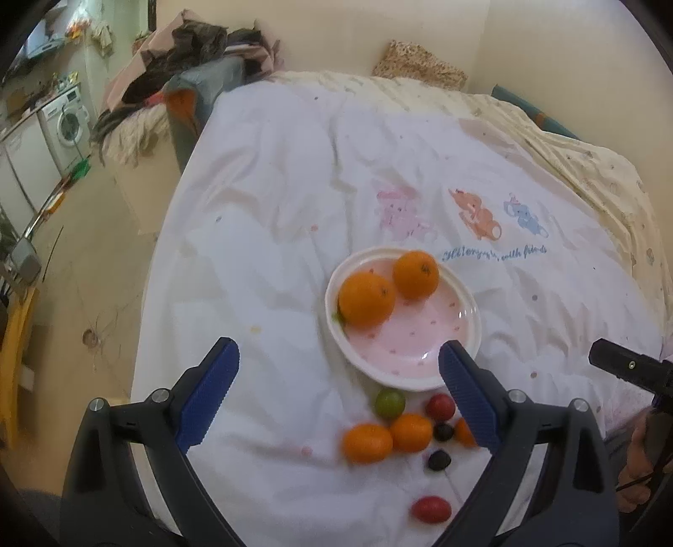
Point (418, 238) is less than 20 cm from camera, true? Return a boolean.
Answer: False
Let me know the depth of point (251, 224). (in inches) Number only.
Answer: 13.6
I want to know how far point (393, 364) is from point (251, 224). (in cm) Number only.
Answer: 25.8
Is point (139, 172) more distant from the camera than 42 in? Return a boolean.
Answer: False
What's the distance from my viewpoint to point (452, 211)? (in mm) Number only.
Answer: 430
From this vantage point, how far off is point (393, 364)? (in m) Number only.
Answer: 0.267
